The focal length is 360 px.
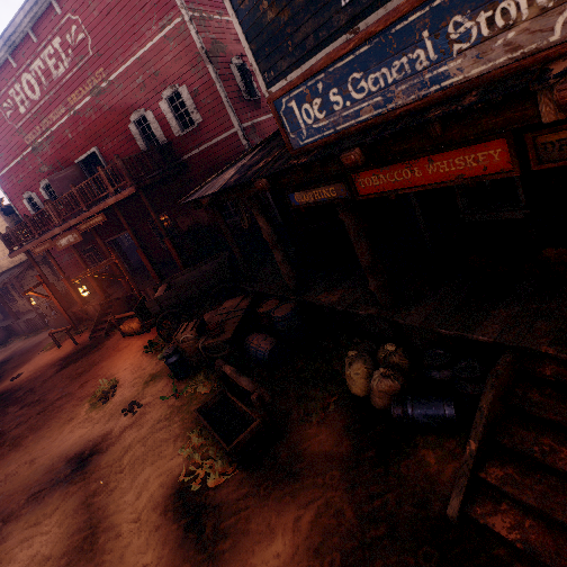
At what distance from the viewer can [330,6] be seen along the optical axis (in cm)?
557

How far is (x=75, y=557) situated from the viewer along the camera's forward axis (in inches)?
219

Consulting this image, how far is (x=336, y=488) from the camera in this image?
4.84m

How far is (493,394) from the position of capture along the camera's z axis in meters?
4.09

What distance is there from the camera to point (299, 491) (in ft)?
16.5

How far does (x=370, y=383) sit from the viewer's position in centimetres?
565

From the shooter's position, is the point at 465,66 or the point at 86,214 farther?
the point at 86,214

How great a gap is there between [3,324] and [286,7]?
28.0 m

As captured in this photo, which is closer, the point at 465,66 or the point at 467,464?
the point at 465,66

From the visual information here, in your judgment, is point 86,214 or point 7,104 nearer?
point 86,214

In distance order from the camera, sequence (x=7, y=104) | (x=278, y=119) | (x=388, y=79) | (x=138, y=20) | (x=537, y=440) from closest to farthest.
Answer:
(x=388, y=79) < (x=537, y=440) < (x=278, y=119) < (x=138, y=20) < (x=7, y=104)

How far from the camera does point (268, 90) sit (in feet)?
25.0

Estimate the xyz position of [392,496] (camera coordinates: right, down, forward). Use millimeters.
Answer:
(1239, 2470, 4473)

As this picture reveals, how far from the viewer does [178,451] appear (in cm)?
658

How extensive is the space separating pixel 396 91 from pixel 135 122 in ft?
45.6

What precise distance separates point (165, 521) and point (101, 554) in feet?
3.50

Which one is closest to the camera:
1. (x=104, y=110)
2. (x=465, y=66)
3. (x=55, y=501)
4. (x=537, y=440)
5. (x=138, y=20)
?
(x=465, y=66)

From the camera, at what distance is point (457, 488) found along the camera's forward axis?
3.97 meters

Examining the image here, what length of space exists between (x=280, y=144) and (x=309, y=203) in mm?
1688

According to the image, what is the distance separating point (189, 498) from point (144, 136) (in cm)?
1380

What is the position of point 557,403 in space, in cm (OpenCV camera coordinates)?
(272, 118, 390)

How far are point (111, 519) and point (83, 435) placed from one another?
338 cm

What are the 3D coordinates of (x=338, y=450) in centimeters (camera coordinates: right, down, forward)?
(74, 235, 534)
